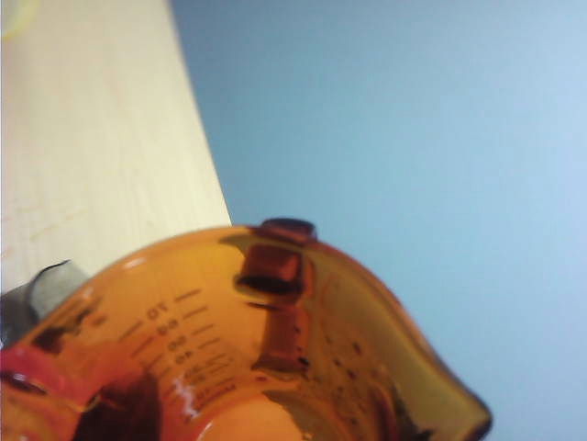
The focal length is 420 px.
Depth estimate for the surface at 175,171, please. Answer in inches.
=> roughly 23 inches
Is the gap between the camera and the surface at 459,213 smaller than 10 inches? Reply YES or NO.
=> NO
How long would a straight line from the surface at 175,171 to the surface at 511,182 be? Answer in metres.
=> roughly 0.44 metres
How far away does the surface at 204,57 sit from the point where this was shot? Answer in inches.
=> roughly 27 inches
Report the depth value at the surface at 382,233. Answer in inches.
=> roughly 23 inches
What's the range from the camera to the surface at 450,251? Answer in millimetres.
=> roughly 562 millimetres
